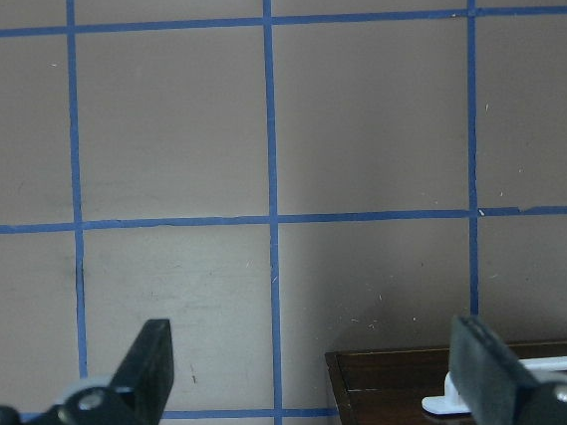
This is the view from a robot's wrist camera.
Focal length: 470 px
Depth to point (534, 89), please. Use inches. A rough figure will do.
Around 22 in
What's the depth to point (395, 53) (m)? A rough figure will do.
Around 0.56 m
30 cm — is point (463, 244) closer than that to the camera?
No
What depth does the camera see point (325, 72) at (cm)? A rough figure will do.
Around 56 cm
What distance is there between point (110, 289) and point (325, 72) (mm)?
Around 371 mm
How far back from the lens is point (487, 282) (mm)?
Around 561 mm
